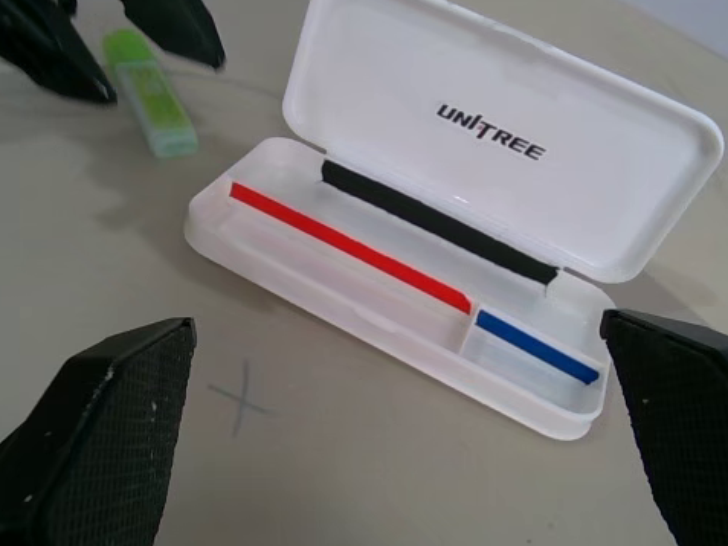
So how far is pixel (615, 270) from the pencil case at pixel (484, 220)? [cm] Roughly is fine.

Around 8 centimeters, point to point.

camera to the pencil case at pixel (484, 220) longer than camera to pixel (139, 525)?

yes

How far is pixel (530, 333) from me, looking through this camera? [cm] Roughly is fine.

Close to 29 centimeters.

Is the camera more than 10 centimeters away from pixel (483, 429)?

yes

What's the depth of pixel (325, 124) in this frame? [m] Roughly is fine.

The camera is 0.33 meters from pixel (325, 124).

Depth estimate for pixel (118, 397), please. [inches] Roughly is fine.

Approximately 3 inches.

